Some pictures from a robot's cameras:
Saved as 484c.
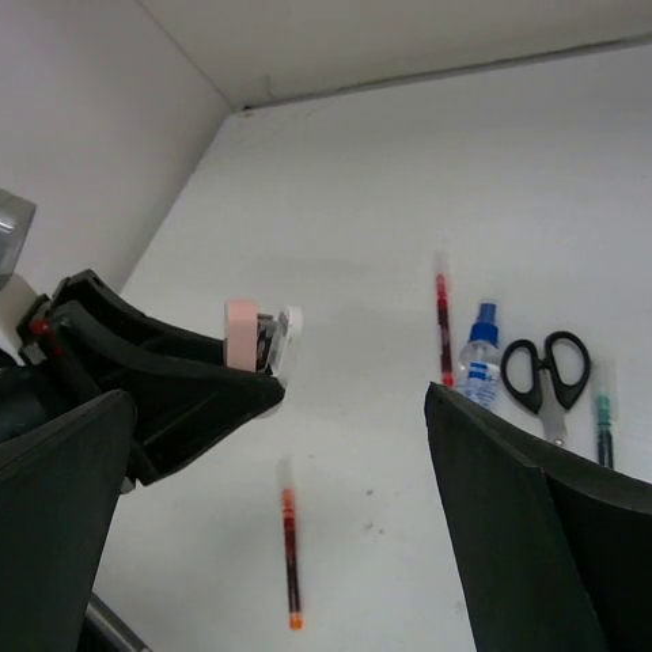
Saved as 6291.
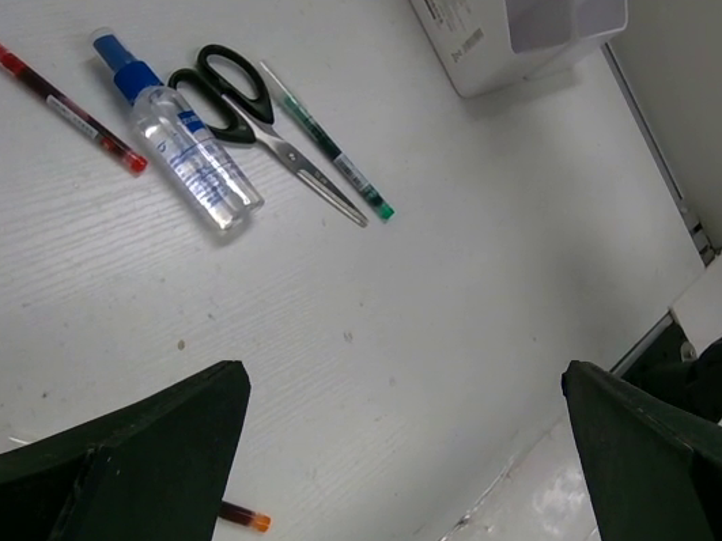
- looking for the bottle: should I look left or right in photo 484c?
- right
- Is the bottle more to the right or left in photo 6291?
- left
